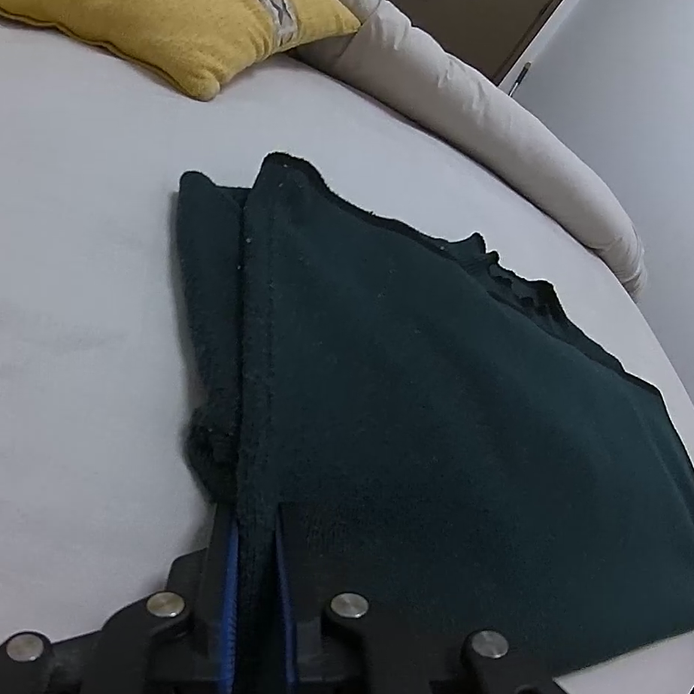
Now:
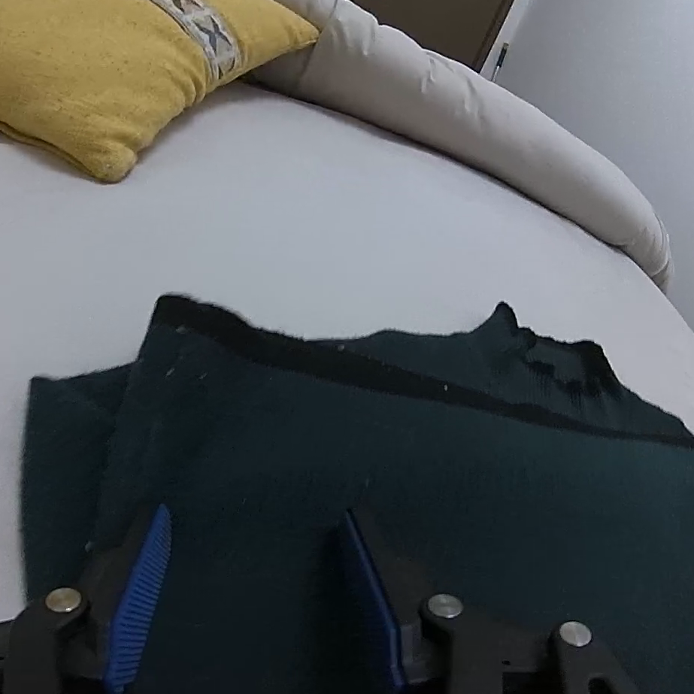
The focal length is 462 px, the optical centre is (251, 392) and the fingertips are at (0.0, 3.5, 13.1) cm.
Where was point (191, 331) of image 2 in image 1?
[292, 168]
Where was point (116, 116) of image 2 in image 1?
[211, 55]
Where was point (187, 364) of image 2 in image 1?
[292, 182]
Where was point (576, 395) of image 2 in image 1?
[528, 308]
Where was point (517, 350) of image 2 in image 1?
[485, 262]
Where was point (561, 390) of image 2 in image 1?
[516, 300]
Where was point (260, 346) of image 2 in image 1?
[331, 194]
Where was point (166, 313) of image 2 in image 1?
[274, 160]
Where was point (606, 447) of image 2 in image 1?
[558, 344]
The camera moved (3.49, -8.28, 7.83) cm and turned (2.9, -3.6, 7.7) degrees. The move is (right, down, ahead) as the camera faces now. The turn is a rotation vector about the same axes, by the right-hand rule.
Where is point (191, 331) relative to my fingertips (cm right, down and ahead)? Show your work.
Match in image 1: (292, 168)
Lens distortion: too large to triangulate
Depth: about 15.3 cm
Right of the camera = (x - centre x) * depth / focal length = (191 - 251) * 15.3 / 462 = -2.0 cm
Down from the camera = (y - centre y) * depth / focal length = (331 - 392) * 15.3 / 462 = -2.0 cm
From the fingertips = (right, down, depth) - fingertips = (-2.0, -2.0, 15.3) - (0.0, 3.5, 13.1) = (-2.0, -5.5, 2.2) cm
Would the fingertips close on that exact spot? no
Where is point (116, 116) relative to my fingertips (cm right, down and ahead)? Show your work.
Match in image 1: (211, 55)
Lens distortion: large, but it has little effect on this depth
Without the rotation = (211, 55) rotated by (-2.9, 3.6, -7.7) degrees = (199, 98)
Disparity in x = 199 - 116 = 83 px
Pixels from centre = 199 - 251 = -52 px
Depth = (focal length * move right - pixels from centre * move ahead) / disparity = (462 * 3.49 - (-52) * 7.83) / 83 = (1612.38 - (-407.16)) / 83 = 2019.54 / 83 = 24.3 cm
Right of the camera: about -8.5 cm
Down from the camera: about -17.4 cm
From the fingertips = (right, down, depth) - fingertips = (-8.5, -17.4, 24.3) - (0.0, 3.5, 13.1) = (-8.5, -20.9, 11.2) cm
Would the fingertips close on that exact spot? no
